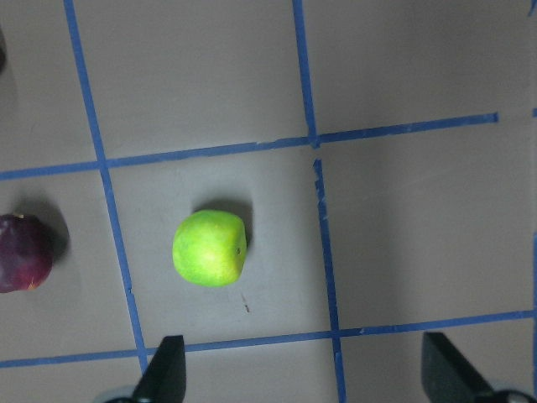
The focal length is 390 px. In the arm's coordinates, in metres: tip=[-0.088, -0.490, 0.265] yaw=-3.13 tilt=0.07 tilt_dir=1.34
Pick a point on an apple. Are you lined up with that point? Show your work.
Apple: pixel (210, 239)
Going straight down, the gripper lands at: (287, 208)
Error right in the picture ~ -0.077 m
Error up in the picture ~ -0.016 m
Picture right, in the arm's axes = (cos(yaw), sin(yaw)) = (cos(-3.13), sin(-3.13)) = (-1.000, -0.012)
Picture up, in the arm's axes = (-sin(yaw), cos(yaw)) = (0.012, -1.000)
Move = error right * picture right + error up * picture up = -0.077 * (-1.000, -0.012) + (-0.016) * (0.012, -1.000) = (0.077, 0.017) m
Goal = tip + move = (-0.088, -0.490) + (0.077, 0.017) = (-0.011, -0.473) m
Length of the move = sqrt(0.077**2 + 0.017**2) = 0.079 m
Lined up (within 0.02 m)? 0.079 >= 0.02, so no
